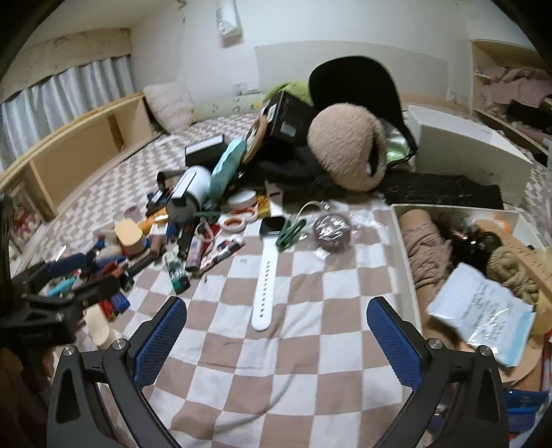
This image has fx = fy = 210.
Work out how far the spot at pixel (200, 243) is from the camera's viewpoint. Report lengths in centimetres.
About 28.2 cm.
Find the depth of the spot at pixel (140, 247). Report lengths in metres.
About 0.310 m.
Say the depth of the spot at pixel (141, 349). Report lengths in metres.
About 0.062 m.
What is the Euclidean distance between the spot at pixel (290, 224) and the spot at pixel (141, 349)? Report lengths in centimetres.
About 25.5 cm.
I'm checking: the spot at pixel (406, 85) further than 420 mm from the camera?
Yes.
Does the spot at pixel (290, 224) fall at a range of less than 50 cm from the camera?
Yes.
